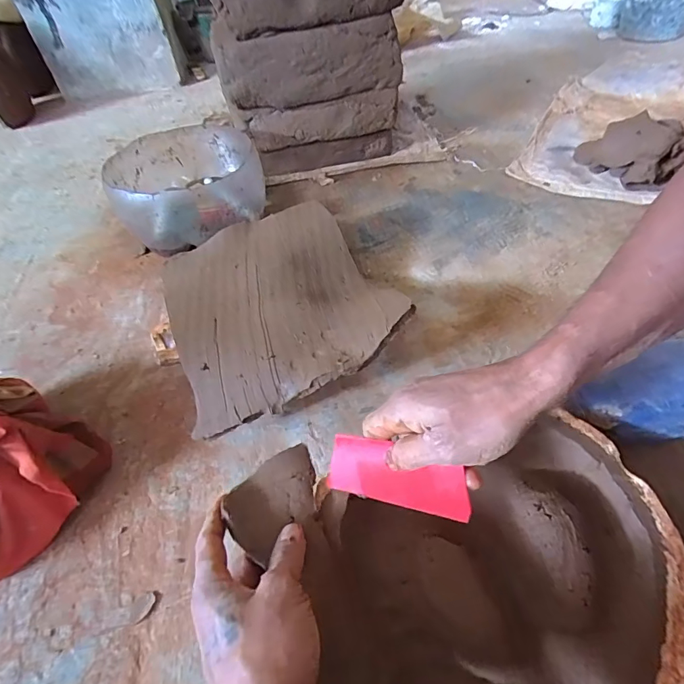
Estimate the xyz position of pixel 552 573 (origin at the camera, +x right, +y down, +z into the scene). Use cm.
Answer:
(15.1, 16.6, 30.8)

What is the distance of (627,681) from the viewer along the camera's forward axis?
0.278 m

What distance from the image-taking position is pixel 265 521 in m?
0.326

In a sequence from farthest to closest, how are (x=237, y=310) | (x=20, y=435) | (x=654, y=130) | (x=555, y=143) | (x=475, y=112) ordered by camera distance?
(x=475, y=112)
(x=555, y=143)
(x=654, y=130)
(x=237, y=310)
(x=20, y=435)

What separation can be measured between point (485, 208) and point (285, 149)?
1.243 feet

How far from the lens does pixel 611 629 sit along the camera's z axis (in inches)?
11.80

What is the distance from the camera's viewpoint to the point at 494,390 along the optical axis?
281mm

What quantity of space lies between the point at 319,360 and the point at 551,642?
0.292 meters

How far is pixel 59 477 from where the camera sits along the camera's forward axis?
40.9 cm

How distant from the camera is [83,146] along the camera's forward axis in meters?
1.051

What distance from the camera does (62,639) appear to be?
14.14 inches

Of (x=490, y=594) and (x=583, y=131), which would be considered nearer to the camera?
(x=490, y=594)

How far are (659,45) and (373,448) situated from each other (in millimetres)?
1459

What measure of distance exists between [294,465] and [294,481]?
0.040 ft

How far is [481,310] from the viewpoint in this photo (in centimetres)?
57.3

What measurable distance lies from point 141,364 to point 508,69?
1.163 meters

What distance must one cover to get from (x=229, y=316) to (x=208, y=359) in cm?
7.1

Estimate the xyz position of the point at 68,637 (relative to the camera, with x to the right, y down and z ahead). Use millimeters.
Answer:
(-230, 248, 360)

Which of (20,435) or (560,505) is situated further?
(20,435)

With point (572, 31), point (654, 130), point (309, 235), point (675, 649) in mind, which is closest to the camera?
point (675, 649)

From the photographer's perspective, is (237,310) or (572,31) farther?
(572,31)

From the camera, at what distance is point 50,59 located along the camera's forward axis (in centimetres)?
122.9

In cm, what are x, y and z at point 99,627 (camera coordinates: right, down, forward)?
(-20.6, 24.2, 36.4)
